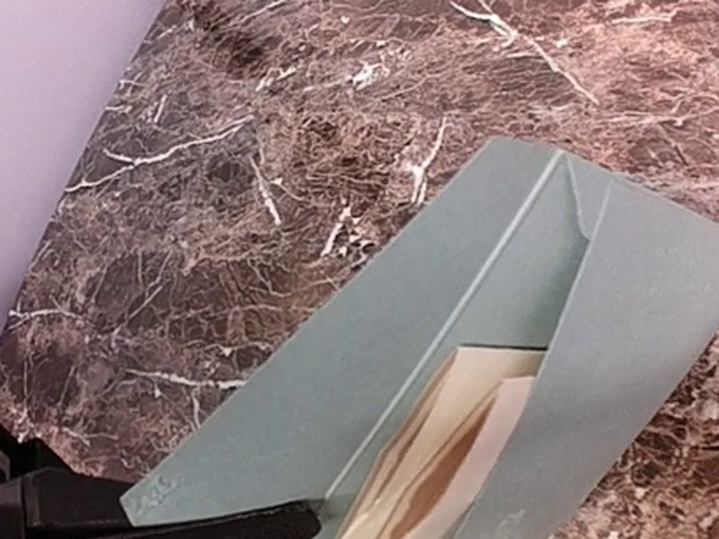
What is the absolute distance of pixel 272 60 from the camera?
547 mm

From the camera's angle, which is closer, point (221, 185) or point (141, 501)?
point (141, 501)

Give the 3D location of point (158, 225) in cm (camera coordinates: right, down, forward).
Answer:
(-18.1, -4.1, 52.3)

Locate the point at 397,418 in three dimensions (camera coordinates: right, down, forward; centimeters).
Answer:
(1.0, 3.7, 14.8)

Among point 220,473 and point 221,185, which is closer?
point 220,473

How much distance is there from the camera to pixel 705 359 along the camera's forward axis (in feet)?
0.86

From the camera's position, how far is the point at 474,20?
1.439 ft

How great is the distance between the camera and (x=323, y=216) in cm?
42.7

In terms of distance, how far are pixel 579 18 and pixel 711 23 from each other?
9.5cm

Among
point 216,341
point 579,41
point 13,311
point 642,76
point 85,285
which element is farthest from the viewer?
point 13,311

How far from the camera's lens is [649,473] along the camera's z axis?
0.25m

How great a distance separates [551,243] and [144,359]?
403 millimetres

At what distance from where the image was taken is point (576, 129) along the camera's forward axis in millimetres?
354

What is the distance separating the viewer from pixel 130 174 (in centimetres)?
59.0

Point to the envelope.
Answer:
(628,278)

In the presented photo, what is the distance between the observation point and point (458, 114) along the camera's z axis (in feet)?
1.33

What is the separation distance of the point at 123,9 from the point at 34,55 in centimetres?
16.2

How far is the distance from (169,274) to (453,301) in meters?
0.40

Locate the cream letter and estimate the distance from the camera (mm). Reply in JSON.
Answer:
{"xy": [428, 481], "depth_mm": 161}
